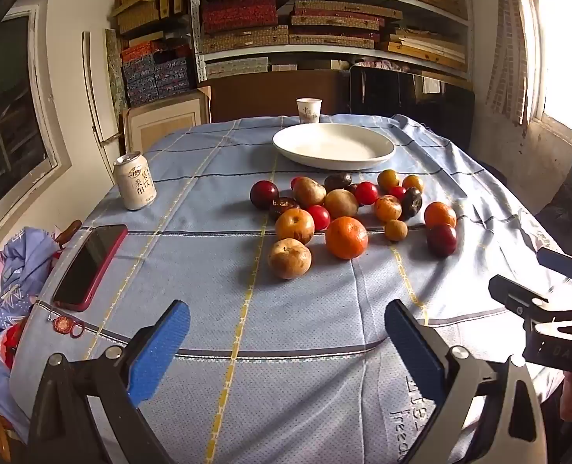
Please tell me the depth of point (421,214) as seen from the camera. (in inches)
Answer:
12.5 inches.
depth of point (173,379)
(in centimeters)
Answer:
14.6 centimeters.
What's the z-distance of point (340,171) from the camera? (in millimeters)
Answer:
420 millimeters.
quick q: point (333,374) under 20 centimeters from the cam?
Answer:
Yes.
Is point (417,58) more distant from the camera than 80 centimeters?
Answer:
Yes.
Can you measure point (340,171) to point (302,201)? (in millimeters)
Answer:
148 millimeters.
